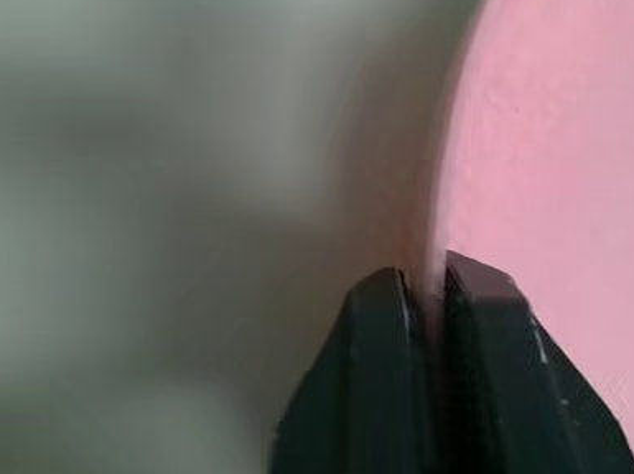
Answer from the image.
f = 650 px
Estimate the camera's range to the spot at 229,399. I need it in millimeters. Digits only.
111
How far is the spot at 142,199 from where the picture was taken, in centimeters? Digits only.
11.4
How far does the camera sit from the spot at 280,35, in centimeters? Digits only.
12.9
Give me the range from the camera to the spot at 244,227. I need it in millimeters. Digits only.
118
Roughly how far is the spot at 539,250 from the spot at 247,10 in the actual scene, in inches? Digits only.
2.9
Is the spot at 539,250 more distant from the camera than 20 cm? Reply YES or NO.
NO
